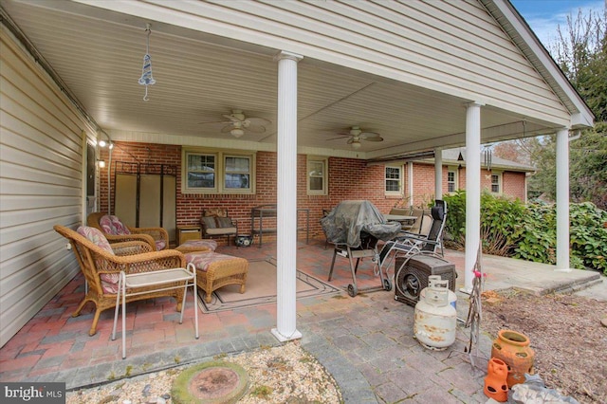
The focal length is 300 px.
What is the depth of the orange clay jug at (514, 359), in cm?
198.4
